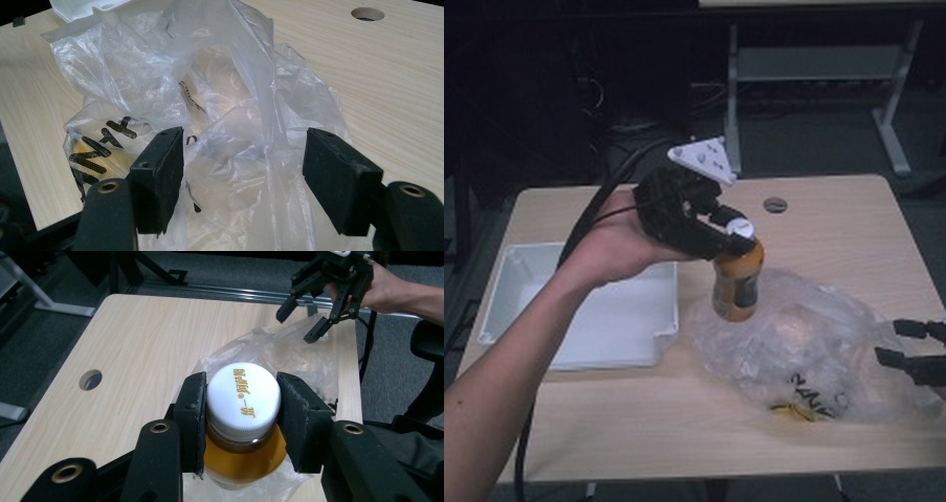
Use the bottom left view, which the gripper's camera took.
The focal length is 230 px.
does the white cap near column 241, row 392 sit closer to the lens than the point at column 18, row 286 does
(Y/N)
Y
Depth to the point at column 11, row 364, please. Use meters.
1.434 m
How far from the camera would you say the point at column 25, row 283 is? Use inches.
57.8 in
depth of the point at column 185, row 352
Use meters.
0.479 m
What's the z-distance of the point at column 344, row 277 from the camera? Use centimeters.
30.6 cm
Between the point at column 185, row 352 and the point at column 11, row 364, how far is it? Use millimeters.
1586 mm
